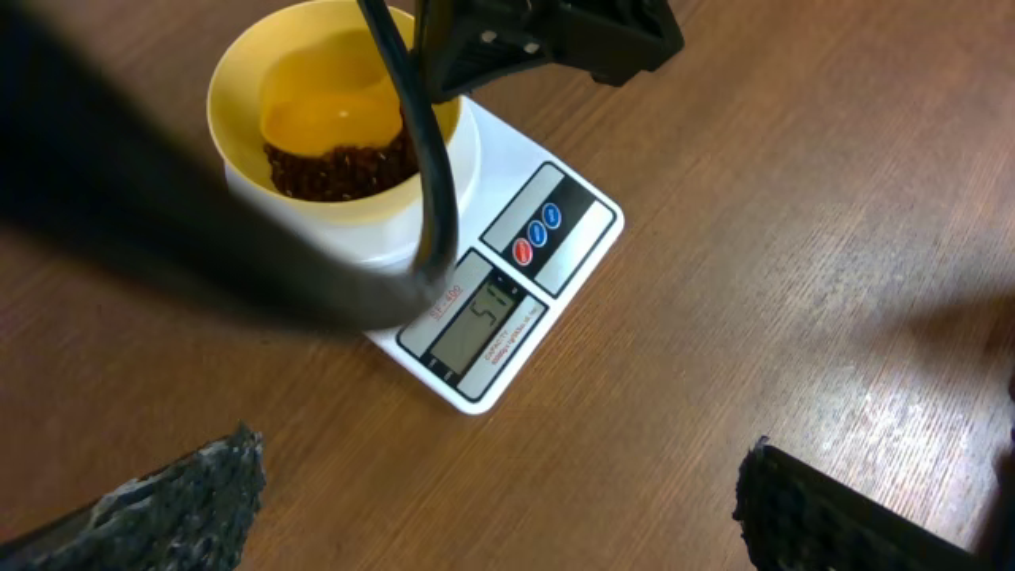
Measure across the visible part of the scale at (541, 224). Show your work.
True span ≈ 15.2 cm
Edge pixels: (399, 362), (550, 154)
Apparent span = √((550 - 399)² + (362 - 154)²) = 257 px
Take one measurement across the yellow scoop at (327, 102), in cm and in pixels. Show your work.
True span ≈ 5.6 cm
Edge pixels: (319, 44), (334, 146)
Apparent span = √((334 - 319)² + (146 - 44)²) = 103 px
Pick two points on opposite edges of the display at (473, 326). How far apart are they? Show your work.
True span ≈ 5.1 cm
Edge pixels: (445, 364), (501, 290)
Apparent span = √((501 - 445)² + (364 - 290)²) = 93 px
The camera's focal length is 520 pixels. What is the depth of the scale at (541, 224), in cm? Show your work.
Depth = focal length × true span / apparent span = 520 × 15.2 / 257 = 30.8 cm
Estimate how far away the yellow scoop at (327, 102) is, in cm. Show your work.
Depth = focal length × true span / apparent span = 520 × 5.6 / 103 = 28.3 cm
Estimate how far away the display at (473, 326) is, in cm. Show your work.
Depth = focal length × true span / apparent span = 520 × 5.1 / 93 = 28.5 cm
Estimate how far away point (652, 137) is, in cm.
35.1
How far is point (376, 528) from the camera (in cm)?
26.2
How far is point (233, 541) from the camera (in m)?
0.087
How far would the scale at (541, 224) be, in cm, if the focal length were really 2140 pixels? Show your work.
Depth = focal length × true span / apparent span = 2140 × 15.2 / 257 = 126.6 cm
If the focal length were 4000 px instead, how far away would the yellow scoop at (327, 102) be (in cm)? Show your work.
Depth = focal length × true span / apparent span = 4000 × 5.6 / 103 = 217.5 cm
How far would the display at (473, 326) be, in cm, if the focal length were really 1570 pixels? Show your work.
Depth = focal length × true span / apparent span = 1570 × 5.1 / 93 = 86.1 cm
